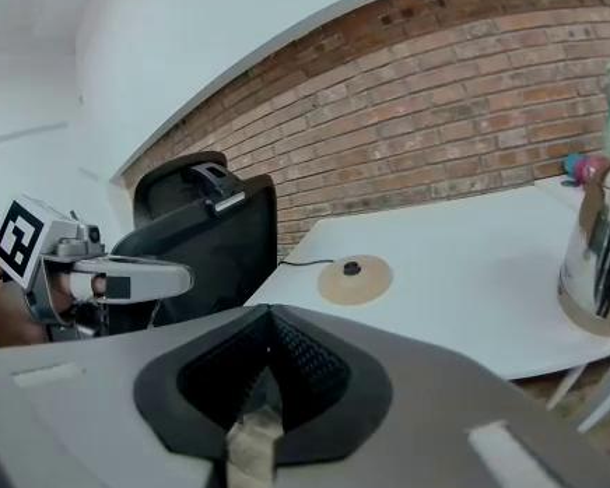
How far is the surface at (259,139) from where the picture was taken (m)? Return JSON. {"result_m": 0.827}
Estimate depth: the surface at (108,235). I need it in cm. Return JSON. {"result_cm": 151.6}
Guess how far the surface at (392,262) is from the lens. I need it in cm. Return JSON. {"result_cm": 48.9}
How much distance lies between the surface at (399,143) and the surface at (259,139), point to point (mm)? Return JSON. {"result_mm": 566}
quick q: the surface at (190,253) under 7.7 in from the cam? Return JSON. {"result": false}
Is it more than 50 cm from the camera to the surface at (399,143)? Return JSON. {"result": true}
